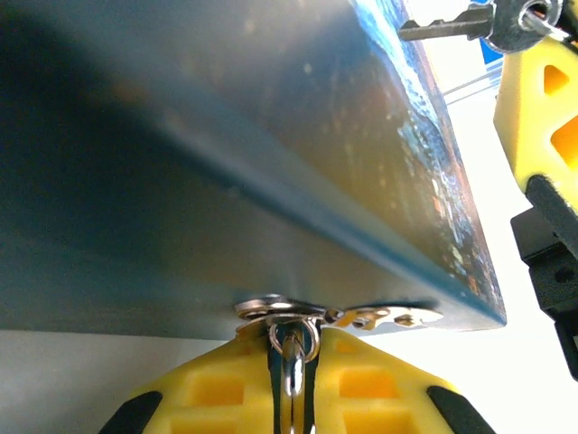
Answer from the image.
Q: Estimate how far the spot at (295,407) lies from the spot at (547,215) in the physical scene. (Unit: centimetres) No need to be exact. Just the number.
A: 7
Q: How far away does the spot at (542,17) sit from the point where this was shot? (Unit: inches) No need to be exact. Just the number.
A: 3
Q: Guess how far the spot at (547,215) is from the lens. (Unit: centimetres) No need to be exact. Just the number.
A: 8
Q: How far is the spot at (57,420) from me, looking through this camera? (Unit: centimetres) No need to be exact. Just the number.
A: 7
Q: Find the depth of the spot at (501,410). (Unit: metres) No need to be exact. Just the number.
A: 0.48
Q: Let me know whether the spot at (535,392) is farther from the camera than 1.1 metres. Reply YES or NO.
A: NO
